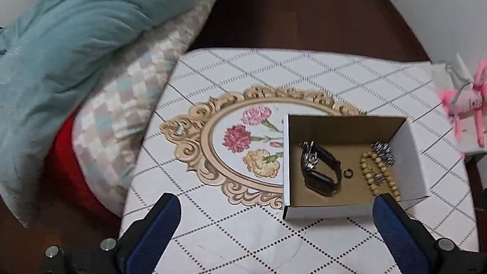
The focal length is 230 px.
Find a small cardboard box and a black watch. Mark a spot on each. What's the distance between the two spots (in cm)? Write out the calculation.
Small cardboard box: at (346, 136), depth ≈ 33.2 cm
Black watch: at (316, 181), depth ≈ 28.9 cm
Gap across the image ≈ 7.5 cm
Depth gap = 33.2 − 28.9 = 4.3 cm
Distance = √(gap across the image² + depth gap²) = √(7.5² + 4.3²) = 8.6 cm
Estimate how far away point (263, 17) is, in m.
1.353
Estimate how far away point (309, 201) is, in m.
0.301
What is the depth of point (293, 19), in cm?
134.8
